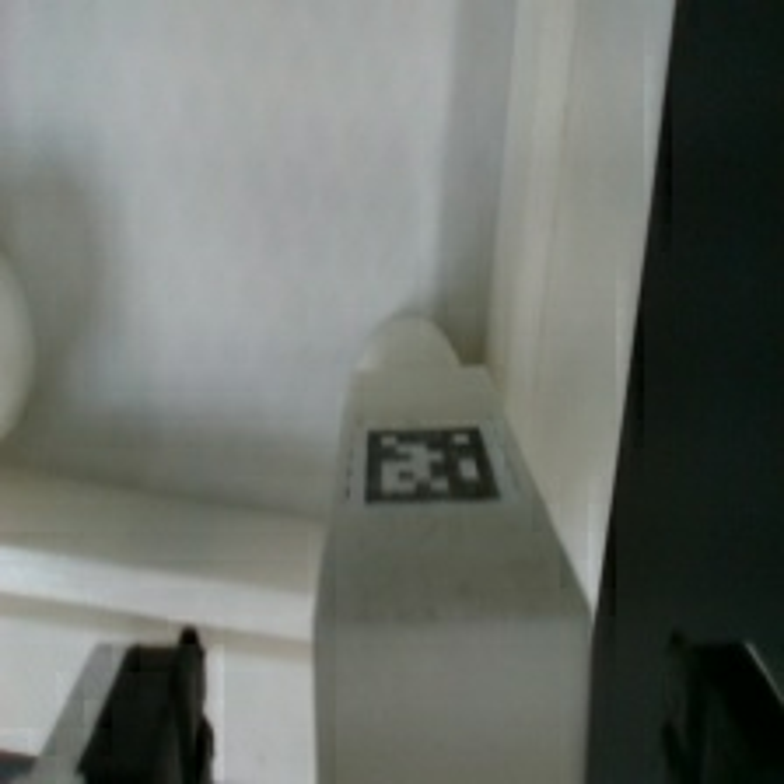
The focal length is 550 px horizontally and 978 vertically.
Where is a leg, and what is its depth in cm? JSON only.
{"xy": [439, 579], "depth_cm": 6.5}
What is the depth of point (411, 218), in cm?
14.6
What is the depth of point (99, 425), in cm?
14.9
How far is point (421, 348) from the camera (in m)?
0.140
